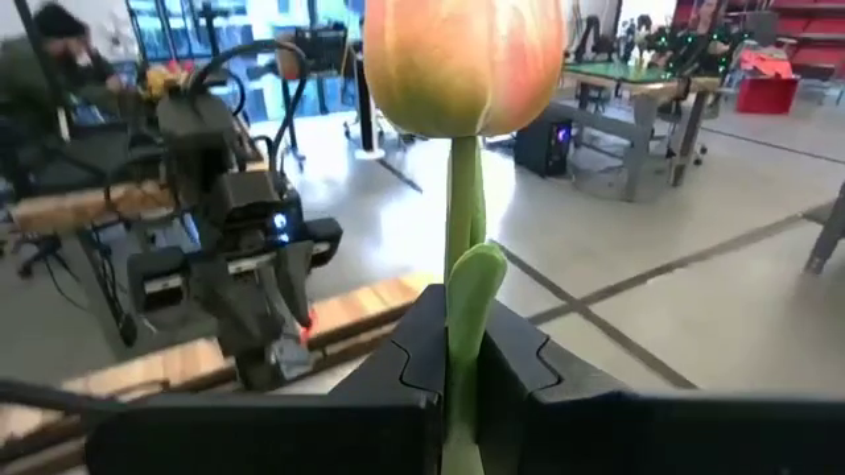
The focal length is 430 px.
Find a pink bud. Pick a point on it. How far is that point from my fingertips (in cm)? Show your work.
Where the fingertips would meet: at (461, 309), depth ≈ 10.9 cm
Pink bud: at (462, 54), depth ≈ 7.7 cm
Forward = object depth - fingertip depth = 7.7 - 10.9 = -3.2 cm
Right of the fingertips ≈ -0.3 cm
Down from the fingertips ≈ -5.1 cm
Distance = √(forward² + right² + down²) = √((-3.2)² + (-0.3)² + (-5.1)²) = 6.0 cm
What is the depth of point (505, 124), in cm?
8.6
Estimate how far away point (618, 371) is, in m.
1.738
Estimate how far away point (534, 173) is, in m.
3.477
